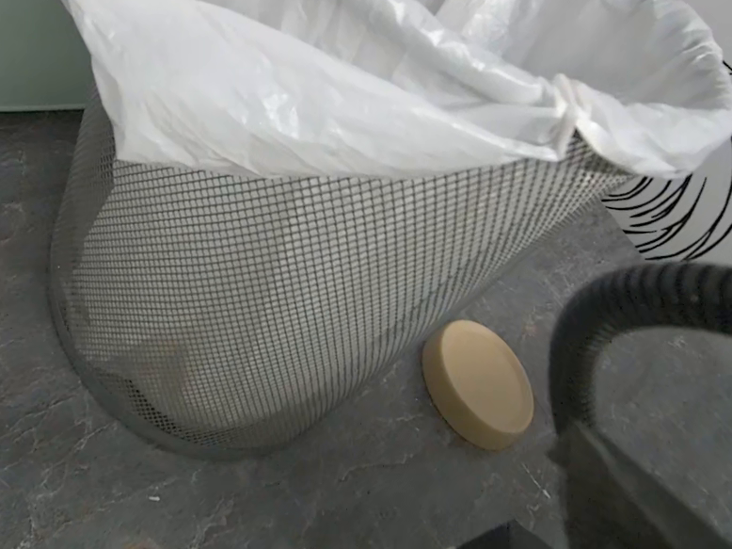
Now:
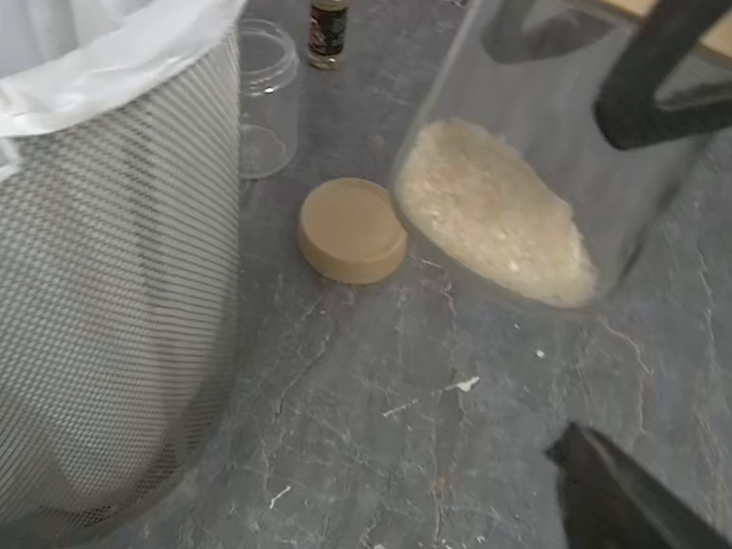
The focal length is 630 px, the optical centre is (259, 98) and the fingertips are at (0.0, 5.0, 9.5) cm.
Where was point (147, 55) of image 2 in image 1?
[672, 149]
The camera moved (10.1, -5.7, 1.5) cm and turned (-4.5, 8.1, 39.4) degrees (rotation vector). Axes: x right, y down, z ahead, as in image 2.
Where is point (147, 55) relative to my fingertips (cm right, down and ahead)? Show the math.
Same point in image 1: (672, 149)
Lens distortion: small
Corrected for the turn = (672, 149) rotated by (4.5, -8.1, -39.4) degrees = (493, -127)
Parallax in x = 493 − 147 = 346 px
Pixels from centre = 493 − 259 = 234 px
Depth = (focal length × move right − pixels from centre × move ahead) / parallax = (630 × 10.1 − 234 × 1.5) / 346 = (6363 − 351) / 346 = 6012 / 346 = 17.4 cm
Right of the camera = (x − centre x) × depth / focal length = (147 − 259) × 17.4 / 630 = -3.1 cm
Down from the camera = (y − centre y) × depth / focal length = (55 − 98) × 17.4 / 630 = -1.2 cm
Offset = (right, down, depth) − fingertips = (-3.1, -1.2, 17.4) − (0.0, 5.0, 9.5) = (-3.1, -6.2, 7.9) cm
If I closed now, would that point be between the fingertips? no
